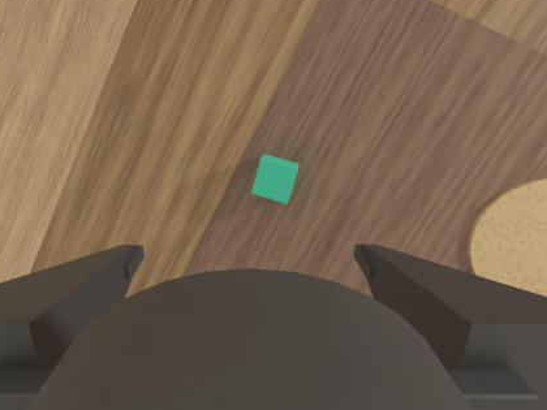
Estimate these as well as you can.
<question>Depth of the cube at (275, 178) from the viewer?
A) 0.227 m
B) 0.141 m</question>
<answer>A) 0.227 m</answer>
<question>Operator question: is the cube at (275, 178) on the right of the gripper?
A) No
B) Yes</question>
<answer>B) Yes</answer>
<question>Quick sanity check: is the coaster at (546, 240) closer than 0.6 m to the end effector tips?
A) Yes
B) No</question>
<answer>A) Yes</answer>
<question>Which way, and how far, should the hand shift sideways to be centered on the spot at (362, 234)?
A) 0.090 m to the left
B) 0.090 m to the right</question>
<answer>B) 0.090 m to the right</answer>
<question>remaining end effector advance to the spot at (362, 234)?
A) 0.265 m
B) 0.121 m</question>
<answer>B) 0.121 m</answer>
